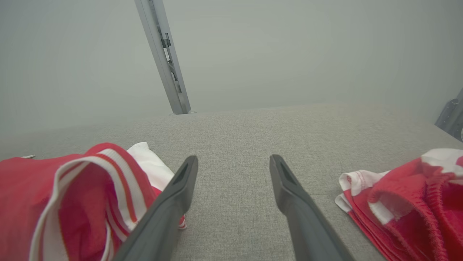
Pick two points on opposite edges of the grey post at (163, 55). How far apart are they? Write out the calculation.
Actual span ~ 7.5 cm
Edges: (154, 58), (176, 52)
Span in pixels = sqrt((176 - 154)**2 + (58 - 52)**2) = 23 px
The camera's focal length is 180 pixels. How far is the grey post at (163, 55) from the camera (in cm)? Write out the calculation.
Distance from the camera = focal length * actual span / span in pixels = 180 * 7.5 / 23 = 58.7 cm
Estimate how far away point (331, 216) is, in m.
0.16
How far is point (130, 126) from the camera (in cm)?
36.2
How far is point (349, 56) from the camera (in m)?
0.54
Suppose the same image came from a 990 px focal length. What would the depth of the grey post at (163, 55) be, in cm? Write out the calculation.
Distance from the camera = focal length * actual span / span in pixels = 990 * 7.5 / 23 = 322.8 cm
